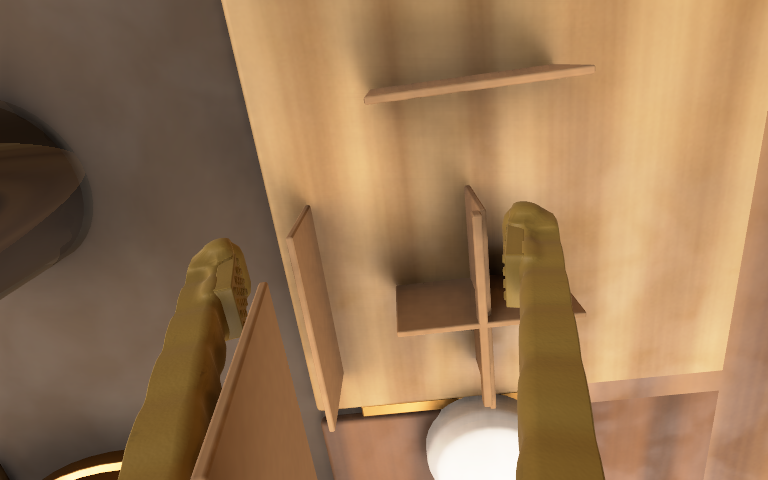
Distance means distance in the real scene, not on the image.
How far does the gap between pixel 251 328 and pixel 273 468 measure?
3.5 centimetres

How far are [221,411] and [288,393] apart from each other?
6.0 cm

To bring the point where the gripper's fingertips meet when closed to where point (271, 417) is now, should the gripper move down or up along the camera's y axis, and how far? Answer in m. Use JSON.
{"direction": "down", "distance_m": 0.044}

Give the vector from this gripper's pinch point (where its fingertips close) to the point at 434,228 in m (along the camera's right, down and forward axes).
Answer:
(0.029, -0.009, 0.047)

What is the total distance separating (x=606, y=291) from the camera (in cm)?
23.2

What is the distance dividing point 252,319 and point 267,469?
3.7cm

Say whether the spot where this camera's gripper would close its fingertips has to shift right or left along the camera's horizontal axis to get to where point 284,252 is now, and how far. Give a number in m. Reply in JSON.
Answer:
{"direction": "left", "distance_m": 0.046}

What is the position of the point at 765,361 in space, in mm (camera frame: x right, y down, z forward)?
(209, 67, 246)

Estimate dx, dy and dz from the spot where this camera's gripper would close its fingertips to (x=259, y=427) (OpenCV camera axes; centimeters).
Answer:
(-2.6, 4.1, -6.6)

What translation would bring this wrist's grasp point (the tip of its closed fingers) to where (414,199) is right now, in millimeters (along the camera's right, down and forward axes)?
(19, -23, 42)

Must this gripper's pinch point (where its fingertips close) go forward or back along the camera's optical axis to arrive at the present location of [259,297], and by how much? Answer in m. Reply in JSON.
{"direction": "back", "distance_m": 0.042}

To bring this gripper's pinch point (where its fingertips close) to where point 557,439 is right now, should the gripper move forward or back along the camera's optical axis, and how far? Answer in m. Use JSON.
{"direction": "back", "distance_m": 0.102}

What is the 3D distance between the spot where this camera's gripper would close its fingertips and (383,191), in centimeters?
4.8

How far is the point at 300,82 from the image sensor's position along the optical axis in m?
0.196

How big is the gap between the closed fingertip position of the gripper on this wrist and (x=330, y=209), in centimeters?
5.2

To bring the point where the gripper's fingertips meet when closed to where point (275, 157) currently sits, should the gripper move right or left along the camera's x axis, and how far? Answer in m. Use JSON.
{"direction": "left", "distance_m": 0.046}

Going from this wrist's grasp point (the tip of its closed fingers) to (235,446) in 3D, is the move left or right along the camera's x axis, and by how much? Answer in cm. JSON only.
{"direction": "left", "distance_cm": 2.5}

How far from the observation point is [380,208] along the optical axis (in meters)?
0.217

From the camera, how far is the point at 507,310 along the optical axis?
0.644 feet

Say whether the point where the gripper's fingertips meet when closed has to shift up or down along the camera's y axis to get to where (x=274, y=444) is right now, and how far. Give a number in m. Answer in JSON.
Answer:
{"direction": "down", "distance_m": 0.050}
